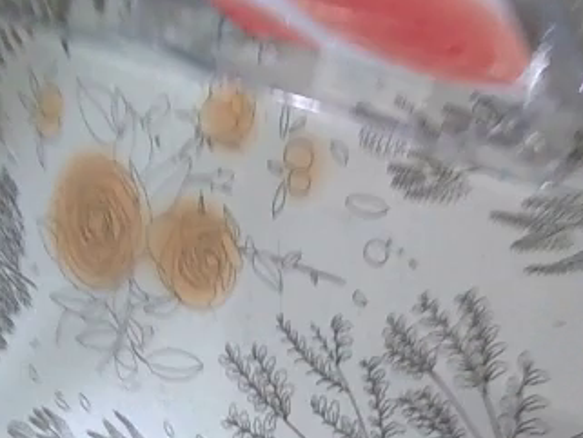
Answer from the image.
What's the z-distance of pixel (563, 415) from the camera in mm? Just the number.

139

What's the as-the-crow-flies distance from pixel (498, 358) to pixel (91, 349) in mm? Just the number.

128

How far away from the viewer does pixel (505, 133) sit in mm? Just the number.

147

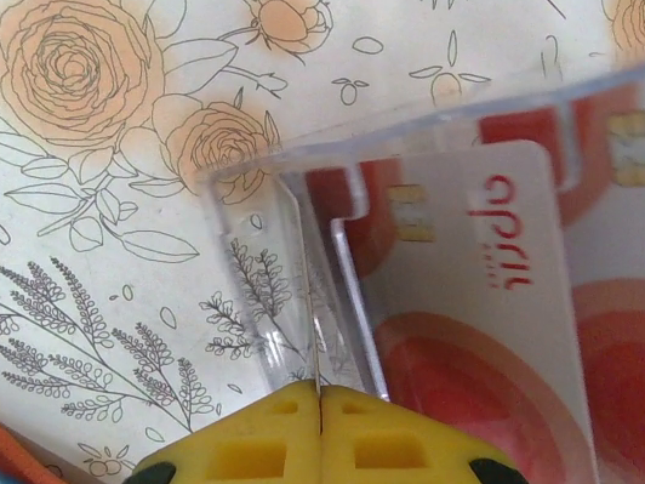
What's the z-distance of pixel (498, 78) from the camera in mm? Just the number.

136

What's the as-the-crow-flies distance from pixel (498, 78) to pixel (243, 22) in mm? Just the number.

74

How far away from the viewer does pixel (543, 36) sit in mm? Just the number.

136

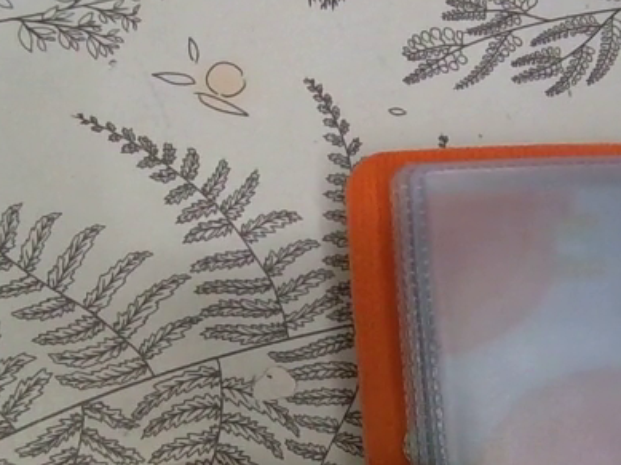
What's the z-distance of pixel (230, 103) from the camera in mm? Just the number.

121

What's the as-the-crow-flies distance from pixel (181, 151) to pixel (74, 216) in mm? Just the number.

23

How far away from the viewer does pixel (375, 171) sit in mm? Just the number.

112

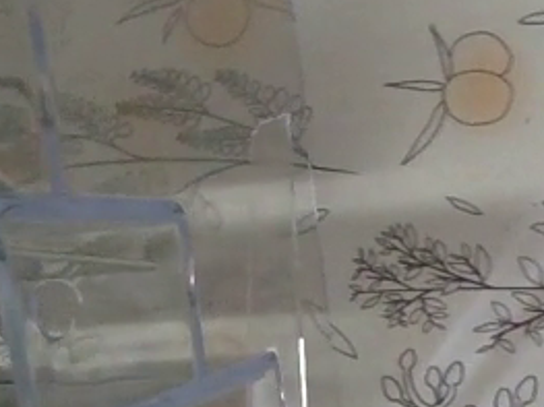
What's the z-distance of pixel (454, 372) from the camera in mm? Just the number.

134

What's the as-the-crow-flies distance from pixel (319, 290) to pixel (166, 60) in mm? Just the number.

48

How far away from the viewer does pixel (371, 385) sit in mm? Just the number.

139

